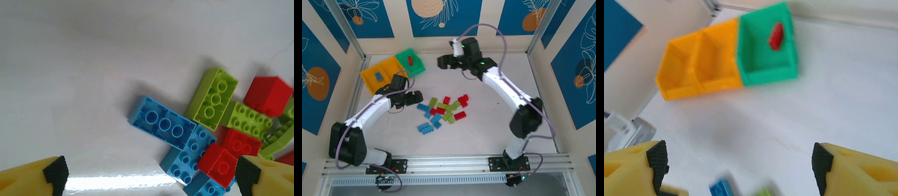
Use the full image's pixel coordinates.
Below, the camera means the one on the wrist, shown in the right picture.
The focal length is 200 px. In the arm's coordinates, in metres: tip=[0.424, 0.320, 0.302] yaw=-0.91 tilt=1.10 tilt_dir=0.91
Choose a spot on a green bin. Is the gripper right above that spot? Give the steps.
Green bin: at (768, 71)
Where the gripper would land: (815, 191)
Offset right in the picture ≈ -0.048 m
Offset up in the picture ≈ 0.218 m
Picture right, in the arm's axes = (cos(yaw), sin(yaw)) = (cos(-0.91), sin(-0.91)) = (0.614, -0.790)
Picture up, in the arm's axes = (-sin(yaw), cos(yaw)) = (0.790, 0.614)
Move = offset right × picture right + offset up × picture up = -0.048 × (0.614, -0.790) + 0.218 × (0.790, 0.614) = (0.143, 0.172) m
Target = tip + move = (0.424, 0.320) + (0.143, 0.172) = (0.567, 0.492) m
Length of the move = √(0.143² + 0.172²) = 0.224 m
Lined up (within 0.02 m)? 0.224 ≥ 0.02, so no
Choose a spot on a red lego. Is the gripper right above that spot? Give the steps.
Red lego: at (776, 36)
Where the gripper would land: (815, 191)
Offset right in the picture ≈ -0.022 m
Offset up in the picture ≈ 0.321 m
Picture right, in the arm's axes = (cos(yaw), sin(yaw)) = (cos(-0.91), sin(-0.91)) = (0.614, -0.790)
Picture up, in the arm's axes = (-sin(yaw), cos(yaw)) = (0.790, 0.614)
Move = offset right × picture right + offset up × picture up = -0.022 × (0.614, -0.790) + 0.321 × (0.790, 0.614) = (0.240, 0.214) m
Target = tip + move = (0.424, 0.320) + (0.240, 0.214) = (0.664, 0.534) m
Length of the move = √(0.240² + 0.214²) = 0.322 m
Lined up (within 0.02 m)? 0.322 ≥ 0.02, so no
